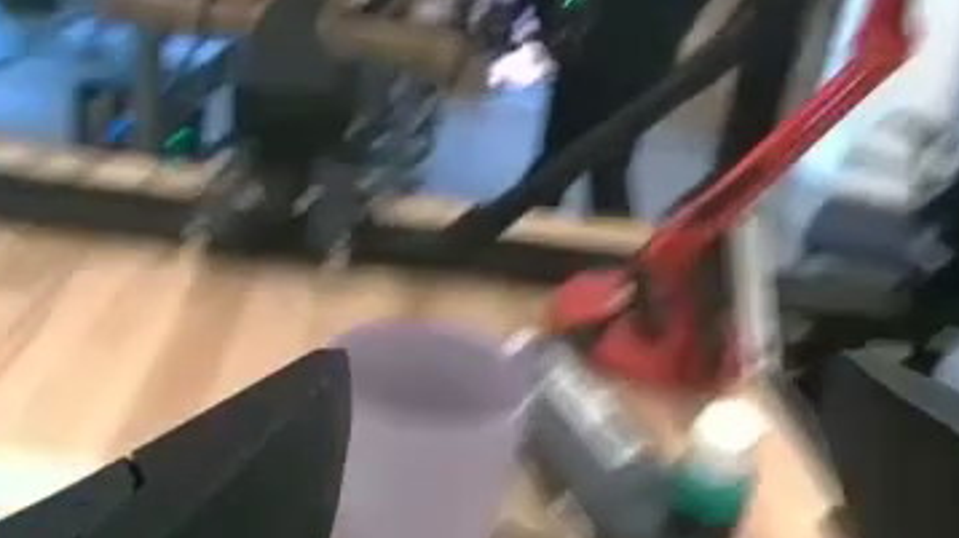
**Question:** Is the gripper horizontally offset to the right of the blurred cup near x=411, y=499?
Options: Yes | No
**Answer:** Yes

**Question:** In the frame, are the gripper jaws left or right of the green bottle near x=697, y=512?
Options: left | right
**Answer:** left

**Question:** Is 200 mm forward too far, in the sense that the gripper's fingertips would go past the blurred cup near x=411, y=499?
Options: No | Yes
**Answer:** Yes

